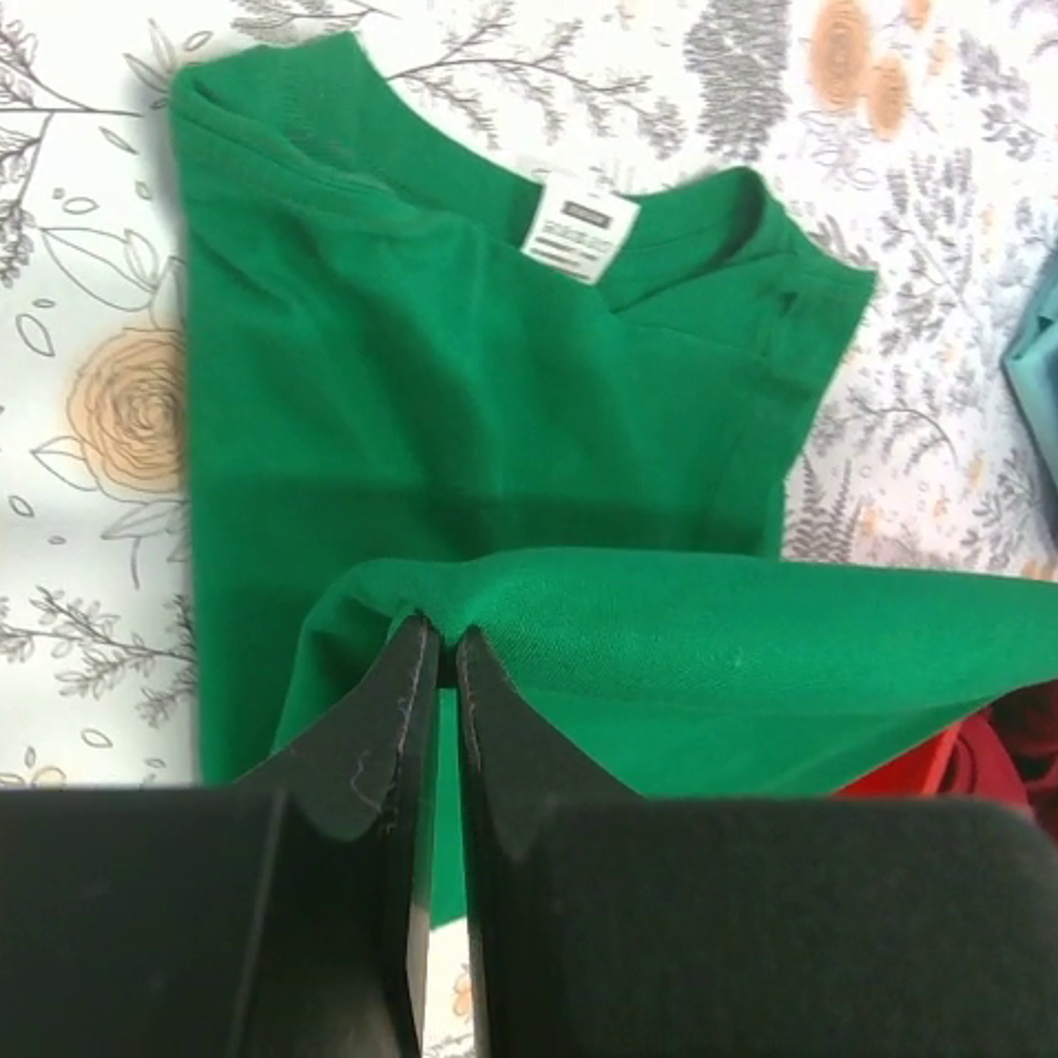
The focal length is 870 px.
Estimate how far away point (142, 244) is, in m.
0.19
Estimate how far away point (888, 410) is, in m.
0.41
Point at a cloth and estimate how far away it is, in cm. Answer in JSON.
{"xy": [415, 392], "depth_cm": 22.9}
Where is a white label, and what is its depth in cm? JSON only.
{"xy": [583, 226], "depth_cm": 26.0}
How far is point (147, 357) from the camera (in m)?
0.20
